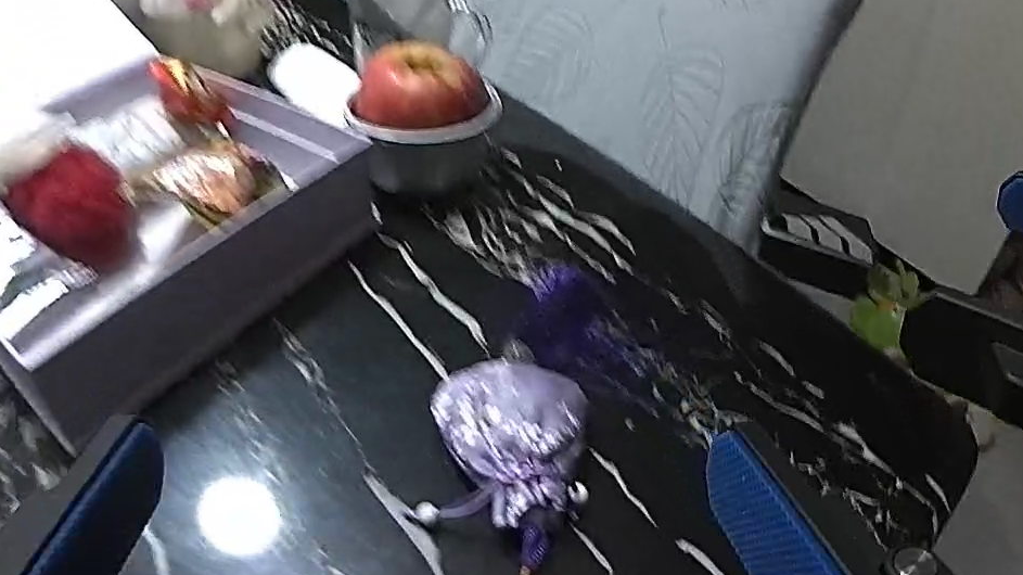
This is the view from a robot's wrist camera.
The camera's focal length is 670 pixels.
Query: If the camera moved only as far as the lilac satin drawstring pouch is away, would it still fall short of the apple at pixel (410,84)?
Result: yes
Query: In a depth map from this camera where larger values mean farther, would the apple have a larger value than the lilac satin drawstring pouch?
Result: yes
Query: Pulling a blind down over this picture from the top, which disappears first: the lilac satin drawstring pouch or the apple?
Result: the apple
